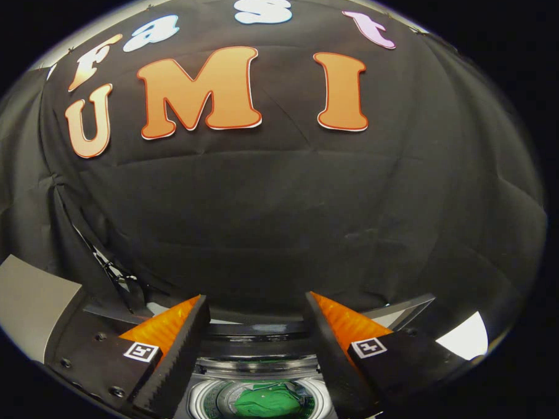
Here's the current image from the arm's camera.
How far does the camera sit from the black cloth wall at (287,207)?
623 mm
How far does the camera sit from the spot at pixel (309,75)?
436 mm
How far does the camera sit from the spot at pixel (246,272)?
758 mm
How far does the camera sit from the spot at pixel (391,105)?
476 mm
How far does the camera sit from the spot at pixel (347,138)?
533 mm
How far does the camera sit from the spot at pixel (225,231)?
657 mm
